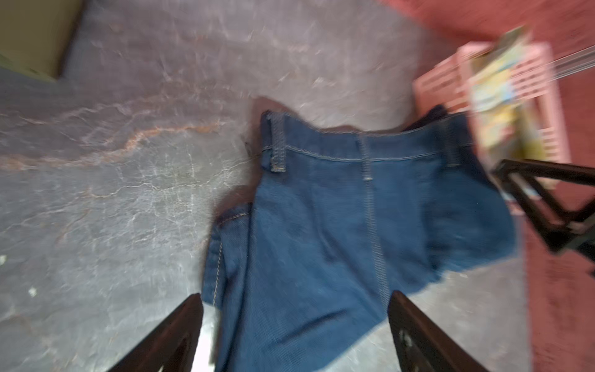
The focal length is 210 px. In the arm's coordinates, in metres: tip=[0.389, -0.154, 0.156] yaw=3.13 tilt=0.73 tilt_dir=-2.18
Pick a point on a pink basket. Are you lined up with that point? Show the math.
Pink basket: pixel (443, 87)
Spot straight below the gripper: (241, 255)
Error right in the picture ≈ 0.303 m
Error up in the picture ≈ 0.221 m
Picture right, in the arm's axes = (cos(yaw), sin(yaw)) = (cos(3.13), sin(3.13)) = (-1.000, 0.012)
Picture up, in the arm's axes = (-sin(yaw), cos(yaw)) = (-0.012, -1.000)
Move = error right × picture right + error up × picture up = 0.303 × (-1.000, 0.012) + 0.221 × (-0.012, -1.000) = (-0.306, -0.217) m
New position = tip + move = (0.389, -0.154) + (-0.306, -0.217) = (0.083, -0.371) m
Distance to move = √((-0.306)² + (-0.217)²) = 0.375 m
Lined up (within 0.02 m)? 0.375 ≥ 0.02, so no
